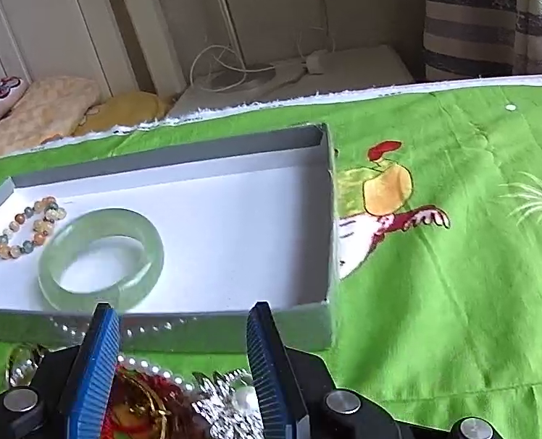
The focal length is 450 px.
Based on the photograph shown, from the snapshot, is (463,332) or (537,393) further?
(463,332)

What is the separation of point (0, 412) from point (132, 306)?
0.175 metres

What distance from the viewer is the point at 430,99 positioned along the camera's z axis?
0.380 meters

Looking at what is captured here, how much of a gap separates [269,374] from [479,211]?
20.4 cm

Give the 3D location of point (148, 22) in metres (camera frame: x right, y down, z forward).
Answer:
(-0.282, -0.483, 0.982)

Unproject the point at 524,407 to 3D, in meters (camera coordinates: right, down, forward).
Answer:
(0.104, 0.073, 0.146)

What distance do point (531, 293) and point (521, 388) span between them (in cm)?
5.4

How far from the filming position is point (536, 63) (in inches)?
18.77

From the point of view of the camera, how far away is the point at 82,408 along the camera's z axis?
0.241 feet

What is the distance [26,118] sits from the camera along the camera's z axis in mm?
896

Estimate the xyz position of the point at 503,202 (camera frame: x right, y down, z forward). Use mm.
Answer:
(145, -10, 250)

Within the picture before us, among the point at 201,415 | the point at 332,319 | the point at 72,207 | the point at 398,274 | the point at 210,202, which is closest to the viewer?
the point at 201,415

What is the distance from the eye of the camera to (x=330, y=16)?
986 millimetres

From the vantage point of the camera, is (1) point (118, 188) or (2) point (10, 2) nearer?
(1) point (118, 188)

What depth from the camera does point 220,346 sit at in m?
0.199

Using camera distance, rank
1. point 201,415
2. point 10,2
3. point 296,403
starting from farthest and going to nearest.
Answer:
1. point 10,2
2. point 201,415
3. point 296,403

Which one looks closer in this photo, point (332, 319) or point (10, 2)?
point (332, 319)

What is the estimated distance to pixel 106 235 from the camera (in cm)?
29.5

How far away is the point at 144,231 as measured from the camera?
0.278m

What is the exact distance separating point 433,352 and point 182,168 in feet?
0.762

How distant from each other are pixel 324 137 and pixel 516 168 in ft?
0.452

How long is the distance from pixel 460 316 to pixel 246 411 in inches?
4.22

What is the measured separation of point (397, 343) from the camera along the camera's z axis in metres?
0.188
